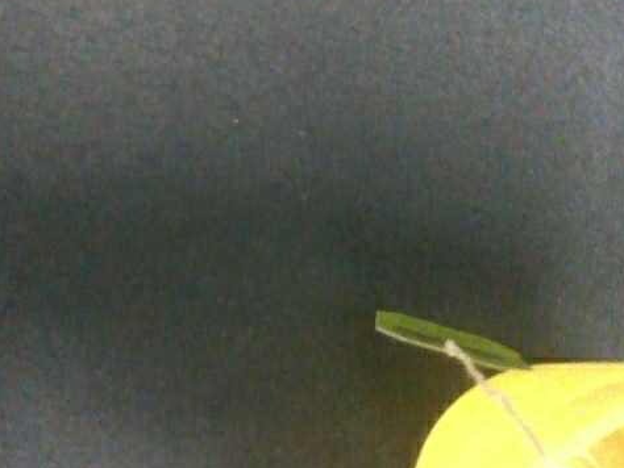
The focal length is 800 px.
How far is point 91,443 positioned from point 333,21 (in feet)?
0.338

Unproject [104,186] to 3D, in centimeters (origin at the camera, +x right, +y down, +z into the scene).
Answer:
(-4.4, -1.0, 17.0)

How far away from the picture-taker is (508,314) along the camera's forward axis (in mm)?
169

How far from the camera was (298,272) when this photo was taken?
0.169 metres

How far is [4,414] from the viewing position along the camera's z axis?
168 mm

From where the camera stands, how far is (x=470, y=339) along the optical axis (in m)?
0.168

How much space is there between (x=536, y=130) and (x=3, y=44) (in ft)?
0.373

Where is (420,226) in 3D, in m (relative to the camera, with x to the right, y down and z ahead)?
(0.023, -0.002, 0.170)

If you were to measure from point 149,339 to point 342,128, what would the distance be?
61mm

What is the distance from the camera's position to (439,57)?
17.1 cm

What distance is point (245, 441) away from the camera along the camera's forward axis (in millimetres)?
168

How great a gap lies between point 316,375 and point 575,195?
0.066 m

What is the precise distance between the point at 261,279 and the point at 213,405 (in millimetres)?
29

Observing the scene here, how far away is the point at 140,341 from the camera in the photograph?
16.8 cm

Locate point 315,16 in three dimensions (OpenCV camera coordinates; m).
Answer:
(0.001, -0.046, 0.171)

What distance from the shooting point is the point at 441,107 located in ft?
0.560

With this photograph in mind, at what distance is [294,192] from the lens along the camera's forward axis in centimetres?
17.0

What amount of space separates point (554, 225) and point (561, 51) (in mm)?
36
